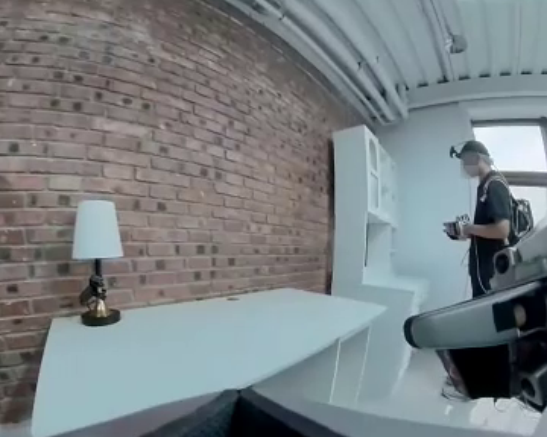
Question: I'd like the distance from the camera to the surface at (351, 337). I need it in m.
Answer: 1.019 m.

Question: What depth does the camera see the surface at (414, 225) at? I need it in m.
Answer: 2.559 m.

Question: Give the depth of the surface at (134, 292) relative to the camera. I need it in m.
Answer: 0.759 m.

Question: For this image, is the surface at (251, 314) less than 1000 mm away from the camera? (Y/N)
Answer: Y.

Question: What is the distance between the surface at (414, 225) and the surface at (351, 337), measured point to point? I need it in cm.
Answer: 203.4 cm.

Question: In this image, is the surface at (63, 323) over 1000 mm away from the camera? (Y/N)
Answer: N.

